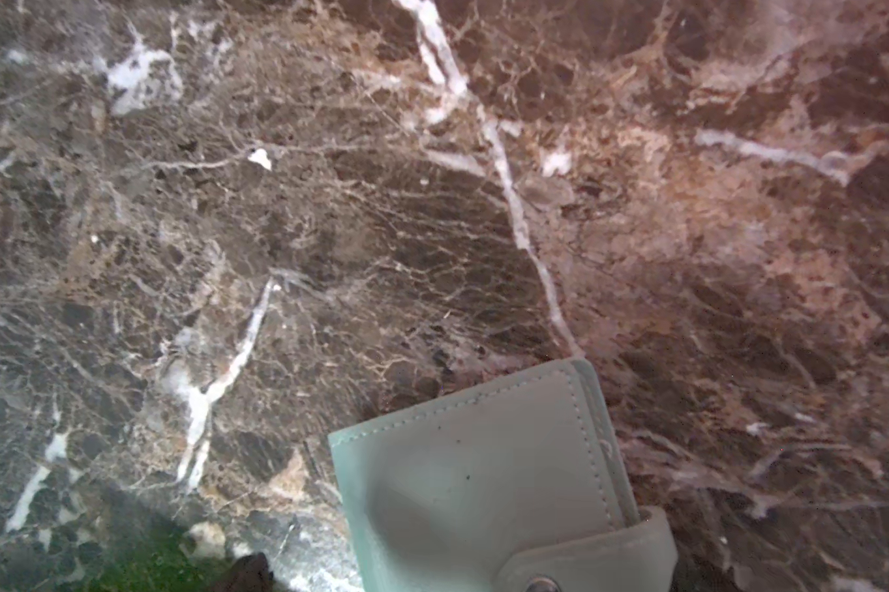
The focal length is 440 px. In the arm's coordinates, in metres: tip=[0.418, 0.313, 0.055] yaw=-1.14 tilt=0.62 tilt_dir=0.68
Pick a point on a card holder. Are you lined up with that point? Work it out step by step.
Card holder: at (490, 519)
Spot straight below the gripper: (478, 542)
Gap right in the picture ≈ 0.003 m
Gap up in the picture ≈ 0.005 m
Picture right, in the arm's axes = (cos(yaw), sin(yaw)) = (cos(-1.14), sin(-1.14)) = (0.418, -0.909)
Picture up, in the arm's axes = (-sin(yaw), cos(yaw)) = (0.909, 0.418)
Move = gap right × picture right + gap up × picture up = 0.003 × (0.418, -0.909) + 0.005 × (0.909, 0.418) = (0.006, -0.001) m
Target = tip + move = (0.418, 0.313) + (0.006, -0.001) = (0.424, 0.312) m
Length of the move = √(0.006² + (-0.001)²) = 0.006 m
Lined up (within 0.02 m)? 0.006 < 0.02, so yes
